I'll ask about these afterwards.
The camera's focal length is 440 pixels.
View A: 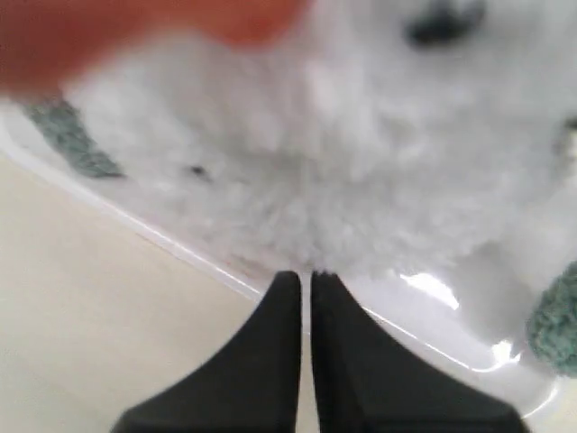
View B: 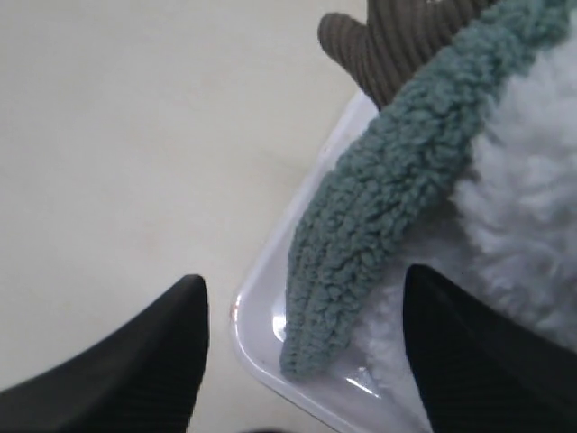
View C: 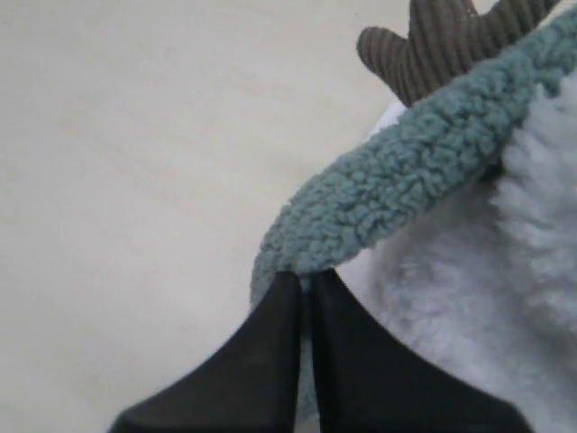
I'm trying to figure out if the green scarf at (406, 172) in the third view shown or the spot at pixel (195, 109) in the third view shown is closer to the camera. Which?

the green scarf at (406, 172) in the third view shown

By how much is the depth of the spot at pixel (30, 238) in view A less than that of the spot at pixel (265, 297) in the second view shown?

4.3 cm

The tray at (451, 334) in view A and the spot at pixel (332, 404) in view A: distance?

about 12.9 cm

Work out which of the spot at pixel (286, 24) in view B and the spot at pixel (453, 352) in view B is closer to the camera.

the spot at pixel (453, 352) in view B

